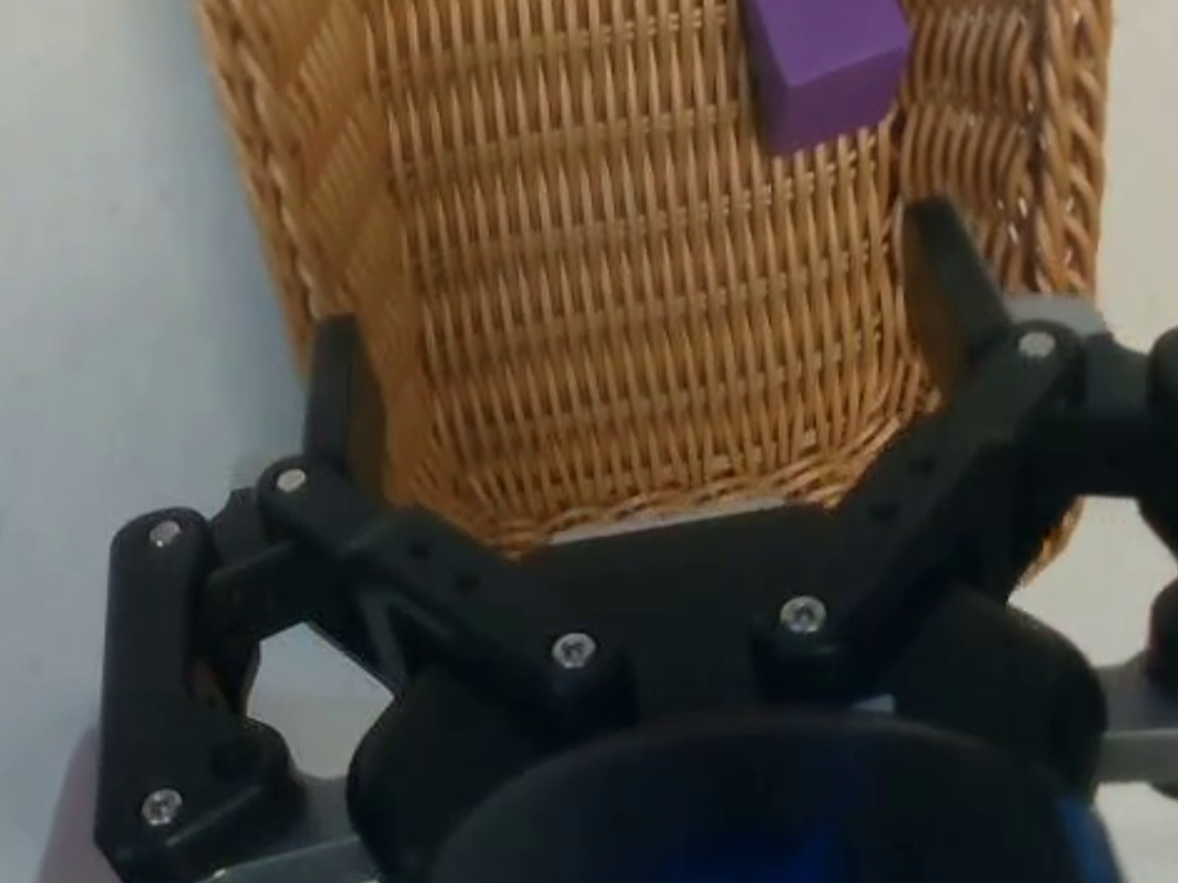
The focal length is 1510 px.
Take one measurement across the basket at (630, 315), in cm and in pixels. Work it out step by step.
True size ≈ 19.1 cm
Opposite edges: (260, 221), (1096, 221)
Apparent size = 1096 − 260 = 836 px
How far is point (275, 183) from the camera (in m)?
0.333
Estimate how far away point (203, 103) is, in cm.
39.2
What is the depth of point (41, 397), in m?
0.441
